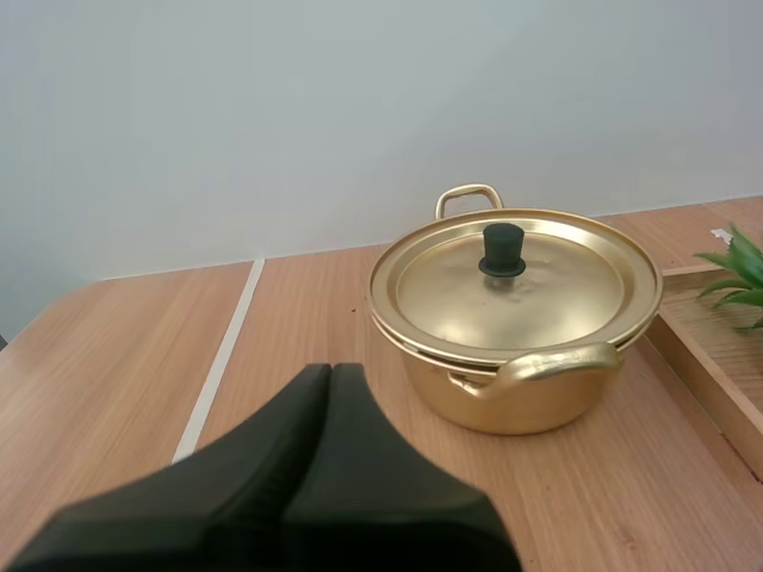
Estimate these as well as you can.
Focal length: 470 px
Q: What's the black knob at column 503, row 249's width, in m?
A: 0.021 metres.
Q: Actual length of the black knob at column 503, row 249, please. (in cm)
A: 3.3 centimetres.
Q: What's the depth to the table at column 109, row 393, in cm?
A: 34.3 centimetres.
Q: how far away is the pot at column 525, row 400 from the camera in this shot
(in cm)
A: 23.4 centimetres.
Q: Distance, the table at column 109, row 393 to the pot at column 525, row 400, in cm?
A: 29.9 centimetres.
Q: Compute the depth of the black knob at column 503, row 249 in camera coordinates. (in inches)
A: 10.5 inches.
